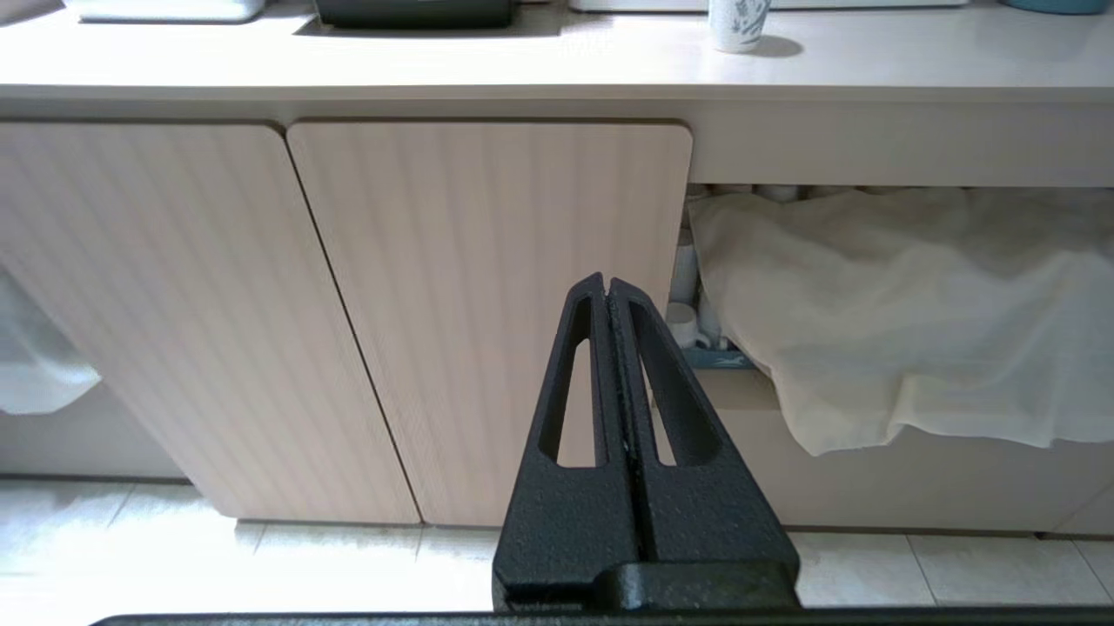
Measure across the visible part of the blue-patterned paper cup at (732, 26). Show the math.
Physical size ≈ 5.1 cm
Edge pixels: (710, 26), (762, 26)
Apparent size = 762 − 710 = 52 px
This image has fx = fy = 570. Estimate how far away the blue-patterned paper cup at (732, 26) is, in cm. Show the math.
Depth = focal length × physical size / apparent size = 570 × 5.1 / 52 = 55.9 cm
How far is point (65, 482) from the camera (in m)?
1.226
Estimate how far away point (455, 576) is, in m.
1.088
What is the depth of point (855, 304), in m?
0.837
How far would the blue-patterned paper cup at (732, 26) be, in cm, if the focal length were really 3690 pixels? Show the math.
Depth = focal length × physical size / apparent size = 3690 × 5.1 / 52 = 361.9 cm
